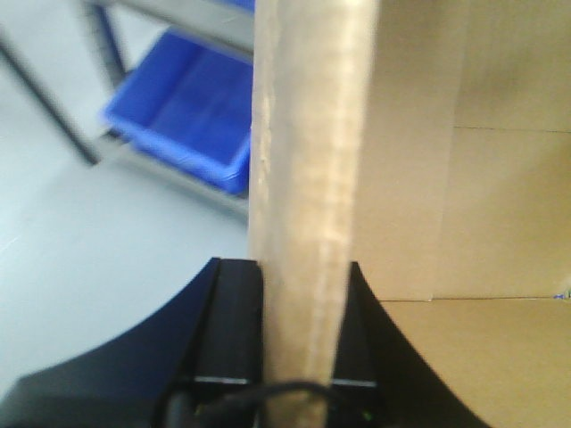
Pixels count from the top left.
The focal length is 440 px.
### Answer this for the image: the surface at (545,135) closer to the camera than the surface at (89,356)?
no

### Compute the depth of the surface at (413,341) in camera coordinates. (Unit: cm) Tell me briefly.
Close to 31.6 cm.

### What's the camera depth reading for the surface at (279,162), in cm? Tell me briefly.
8.2 cm or so.

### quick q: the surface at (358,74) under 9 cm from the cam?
yes

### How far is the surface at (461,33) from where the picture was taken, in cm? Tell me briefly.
Approximately 29.1 cm.

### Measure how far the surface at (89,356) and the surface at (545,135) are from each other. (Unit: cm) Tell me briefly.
About 35.1 cm.

